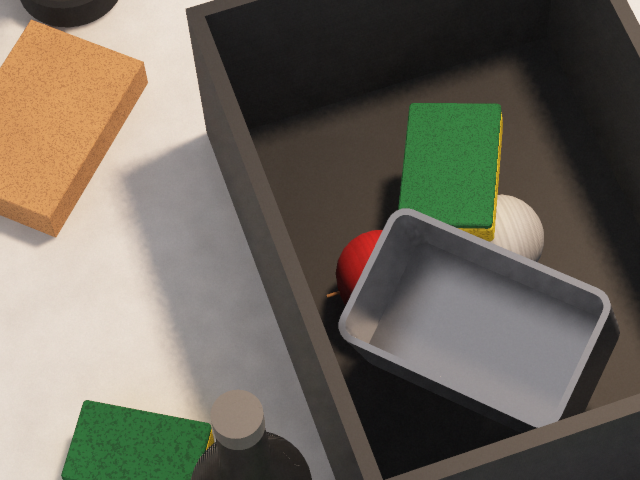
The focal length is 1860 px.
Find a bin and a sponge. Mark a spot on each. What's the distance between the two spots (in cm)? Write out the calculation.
Bin: at (479, 323), depth: about 132.3 cm
Sponge: at (453, 164), depth: about 136.5 cm
Gap across the image: about 11.6 cm
Depth gap = 136.5 - 132.3 = 4.2 cm
Distance = sqrt(gap across the image^2 + depth gap^2) = sqrt(11.6^2 + 4.2^2) = 12.3 cm
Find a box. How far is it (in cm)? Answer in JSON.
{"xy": [59, 121], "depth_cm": 146.6}
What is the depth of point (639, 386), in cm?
137.2
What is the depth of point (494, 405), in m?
1.23
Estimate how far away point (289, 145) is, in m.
1.48
